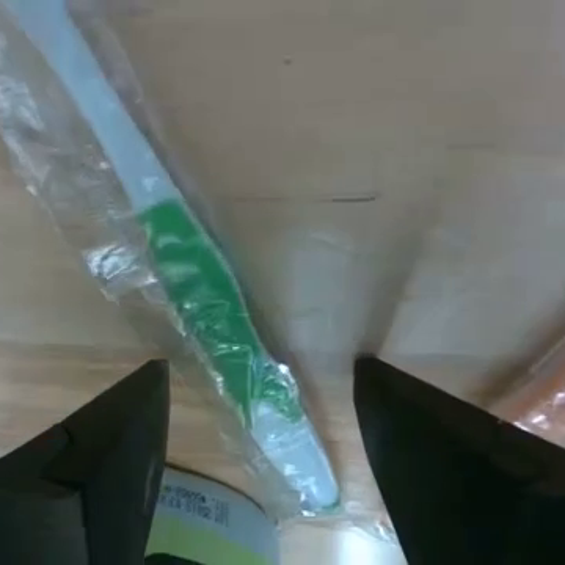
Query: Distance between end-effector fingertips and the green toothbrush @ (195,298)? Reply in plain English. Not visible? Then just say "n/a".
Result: That's about 1.0 inches.
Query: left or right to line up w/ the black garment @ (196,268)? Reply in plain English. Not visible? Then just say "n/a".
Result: n/a
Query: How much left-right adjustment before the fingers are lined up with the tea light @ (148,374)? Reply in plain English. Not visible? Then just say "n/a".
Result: n/a
